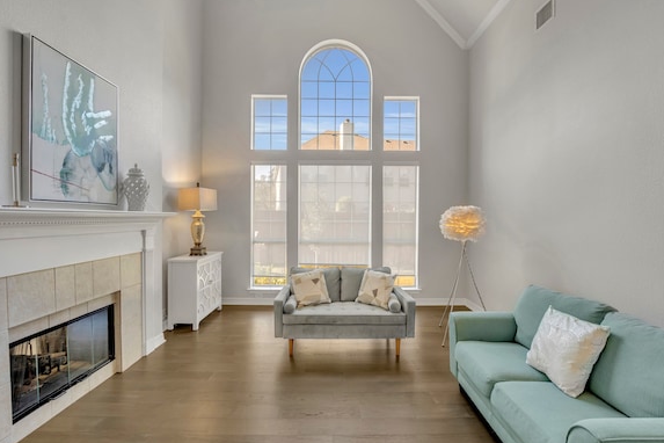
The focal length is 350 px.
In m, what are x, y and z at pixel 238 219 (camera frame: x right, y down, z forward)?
(-1.45, -0.03, 5.53)

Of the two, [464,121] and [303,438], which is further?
[464,121]

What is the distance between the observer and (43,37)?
255 cm

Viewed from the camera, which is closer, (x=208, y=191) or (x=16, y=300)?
(x=16, y=300)

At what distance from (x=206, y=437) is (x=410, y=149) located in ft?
15.3

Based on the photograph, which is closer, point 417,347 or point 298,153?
point 417,347

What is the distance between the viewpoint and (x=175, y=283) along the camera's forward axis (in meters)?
4.39

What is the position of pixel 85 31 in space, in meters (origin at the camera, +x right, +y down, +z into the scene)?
(-2.05, -1.57, 2.97)

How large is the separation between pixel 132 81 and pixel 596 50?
4168 mm

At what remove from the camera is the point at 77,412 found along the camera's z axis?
2.65 m

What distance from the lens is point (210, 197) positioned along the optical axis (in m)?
4.80

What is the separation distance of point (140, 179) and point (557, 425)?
3.65 metres

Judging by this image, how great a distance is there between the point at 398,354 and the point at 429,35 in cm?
469

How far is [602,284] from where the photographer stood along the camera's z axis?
2653 mm

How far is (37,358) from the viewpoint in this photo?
252 cm

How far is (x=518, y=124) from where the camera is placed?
3958 millimetres

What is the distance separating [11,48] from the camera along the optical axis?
7.58ft

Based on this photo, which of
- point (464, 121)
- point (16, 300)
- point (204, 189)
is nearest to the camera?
point (16, 300)

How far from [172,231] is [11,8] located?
107 inches

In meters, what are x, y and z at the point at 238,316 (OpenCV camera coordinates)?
(-1.33, 1.34, 5.06)

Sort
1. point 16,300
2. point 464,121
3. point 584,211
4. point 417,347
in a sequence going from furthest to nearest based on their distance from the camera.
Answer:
point 464,121 > point 417,347 > point 584,211 > point 16,300

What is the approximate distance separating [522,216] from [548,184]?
1.93ft

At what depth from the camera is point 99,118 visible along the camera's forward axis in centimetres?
311
